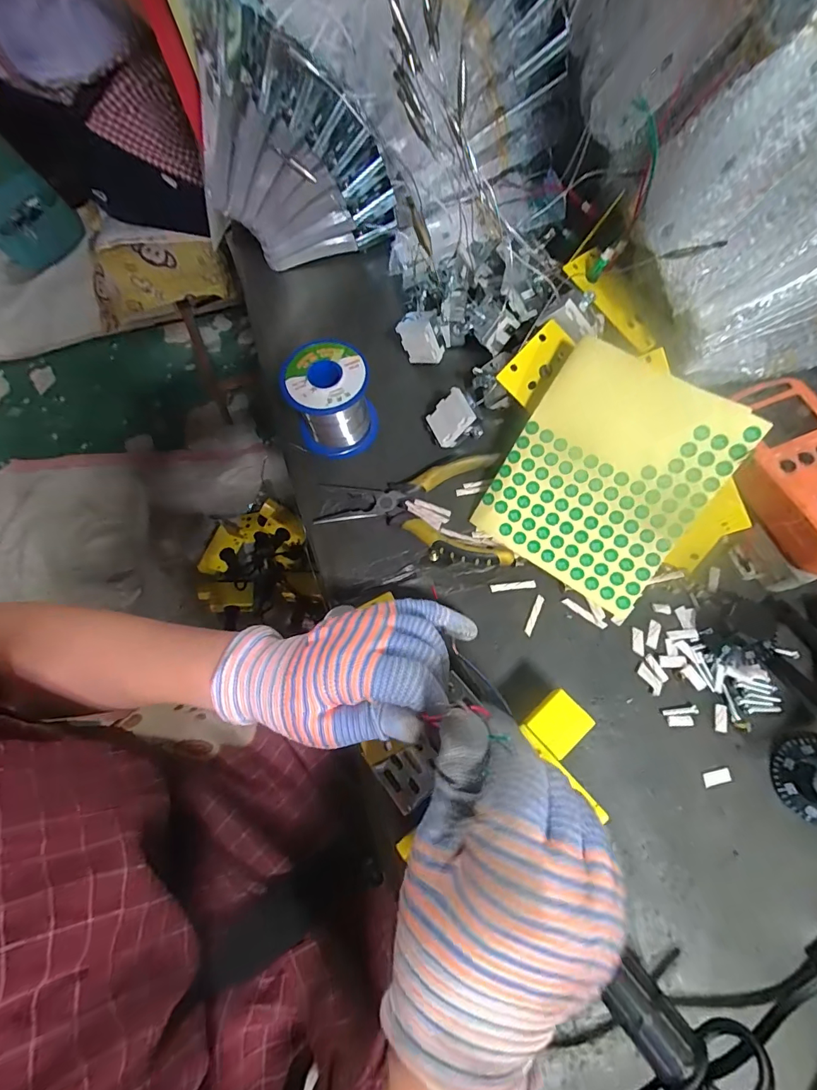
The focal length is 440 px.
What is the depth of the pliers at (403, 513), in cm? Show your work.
Opposite edges: (317, 518), (485, 490)
Actual size parallel to the image plane ~ 13.1 cm
Apparent size = sqrt((485 - 317)**2 + (518 - 490)**2) = 170 px
Depth = focal length * actual size / apparent size = 440 * 13.1 / 170 = 33.9 cm
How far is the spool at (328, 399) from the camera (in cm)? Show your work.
Opposite edges: (330, 340), (330, 458)
Actual size parallel to the image plane ~ 9.4 cm
Apparent size = 458 - 340 = 118 px
Depth = focal length * actual size / apparent size = 440 * 9.4 / 118 = 35.1 cm
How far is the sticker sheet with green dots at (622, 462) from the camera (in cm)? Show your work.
Opposite edges: (679, 378), (548, 574)
Actual size parallel to the image plane ~ 16.5 cm
Apparent size = sqrt((679 - 548)**2 + (574 - 378)**2) = 236 px
Depth = focal length * actual size / apparent size = 440 * 16.5 / 236 = 30.8 cm
